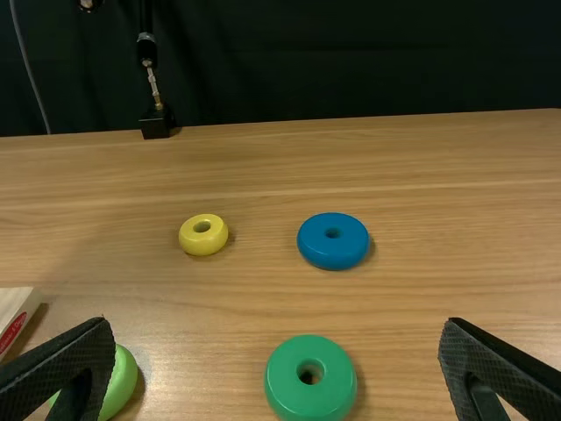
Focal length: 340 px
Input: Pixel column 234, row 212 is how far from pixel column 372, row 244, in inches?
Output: Approx. 6.2 inches
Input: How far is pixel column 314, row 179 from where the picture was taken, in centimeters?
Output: Approx. 43.8 centimeters
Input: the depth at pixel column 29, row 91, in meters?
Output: Approx. 0.681 meters
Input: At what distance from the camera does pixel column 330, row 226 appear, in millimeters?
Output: Approx. 325 millimeters
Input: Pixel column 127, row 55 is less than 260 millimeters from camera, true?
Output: No
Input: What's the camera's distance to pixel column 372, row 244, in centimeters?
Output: Approx. 33.2 centimeters
